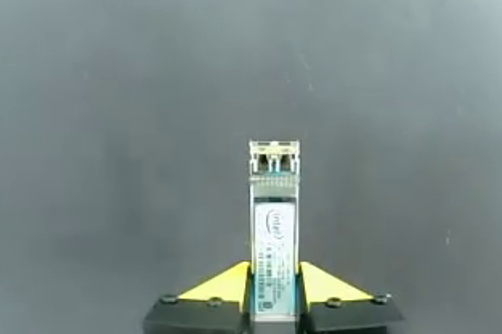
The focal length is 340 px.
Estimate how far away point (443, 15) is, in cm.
19.6
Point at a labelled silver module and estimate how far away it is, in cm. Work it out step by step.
Pixel: (275, 180)
Opposite edges: (251, 231), (297, 231)
Size in pixels = 297 − 251 = 46 px
Real size ≈ 1.4 cm
Depth = focal length × real size ÷ size in pixels = 340 × 1.4 ÷ 46 = 10.3 cm
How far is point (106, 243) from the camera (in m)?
0.145
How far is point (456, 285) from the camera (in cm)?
14.3
